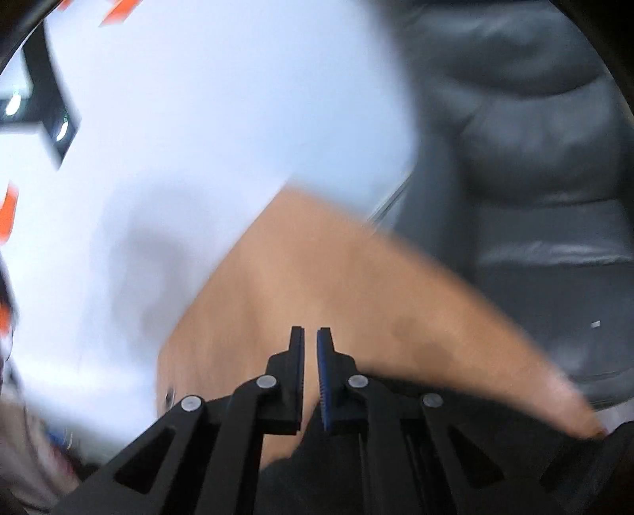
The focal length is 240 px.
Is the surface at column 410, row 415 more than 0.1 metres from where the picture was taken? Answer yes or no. no
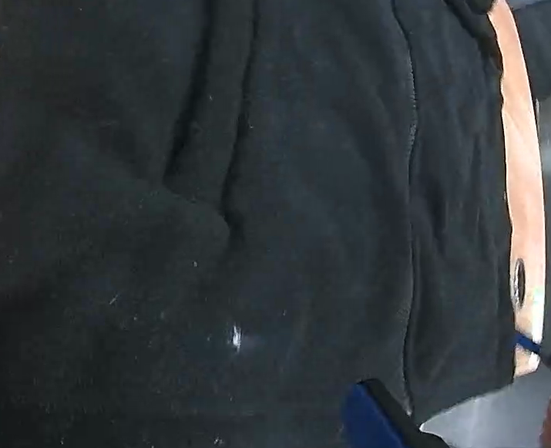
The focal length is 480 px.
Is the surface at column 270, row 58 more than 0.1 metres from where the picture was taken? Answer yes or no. yes
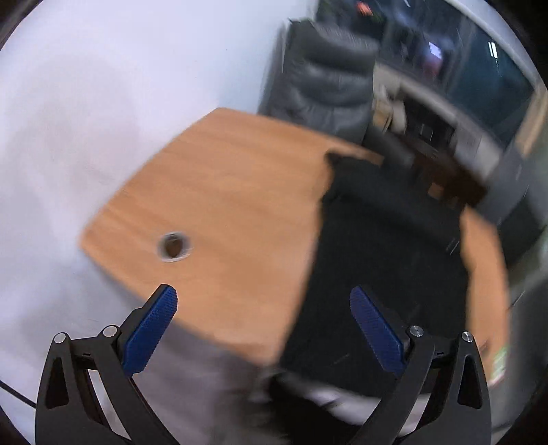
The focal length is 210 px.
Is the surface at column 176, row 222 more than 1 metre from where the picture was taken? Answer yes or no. no
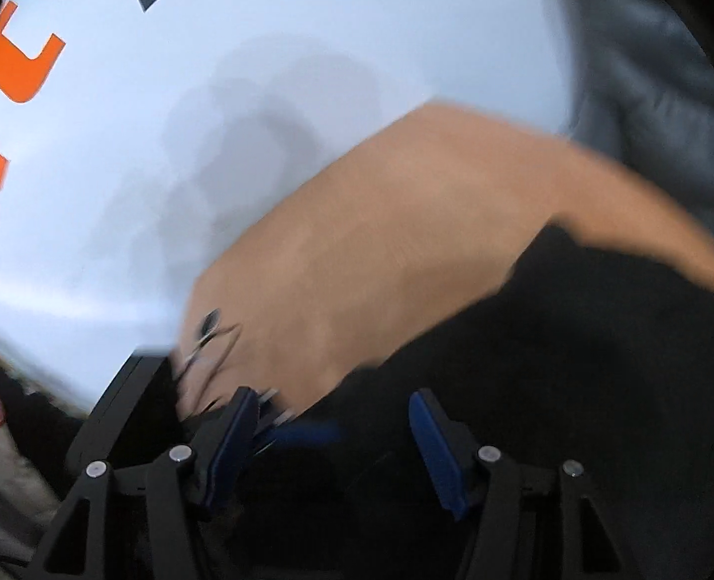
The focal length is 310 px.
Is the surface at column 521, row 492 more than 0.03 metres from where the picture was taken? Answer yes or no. yes
